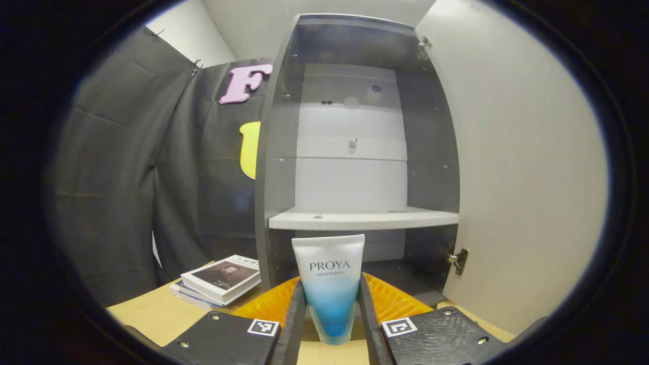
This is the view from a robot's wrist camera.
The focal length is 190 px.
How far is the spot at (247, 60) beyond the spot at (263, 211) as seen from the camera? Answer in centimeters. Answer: About 68cm
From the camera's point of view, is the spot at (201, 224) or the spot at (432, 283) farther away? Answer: The spot at (201, 224)
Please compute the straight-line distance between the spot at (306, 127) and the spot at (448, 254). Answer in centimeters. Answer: About 59cm
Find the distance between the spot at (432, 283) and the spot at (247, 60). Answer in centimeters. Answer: About 163cm
